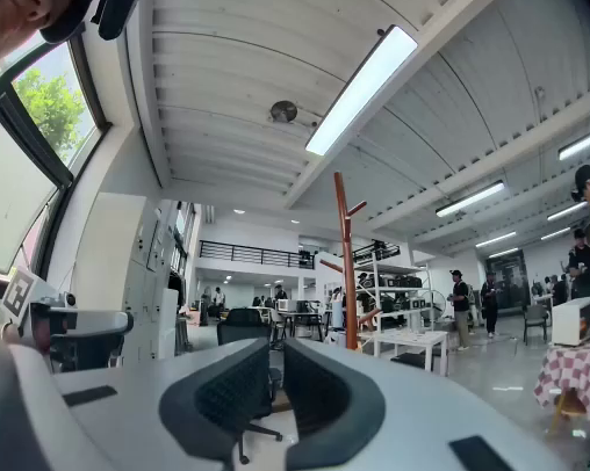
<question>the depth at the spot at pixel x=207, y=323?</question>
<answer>440 centimeters.</answer>
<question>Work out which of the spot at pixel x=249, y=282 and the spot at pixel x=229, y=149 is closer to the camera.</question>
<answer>The spot at pixel x=229, y=149.</answer>
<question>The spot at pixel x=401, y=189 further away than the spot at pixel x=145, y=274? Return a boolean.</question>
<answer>True</answer>
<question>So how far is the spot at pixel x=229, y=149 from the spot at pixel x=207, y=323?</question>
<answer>472 centimeters.</answer>
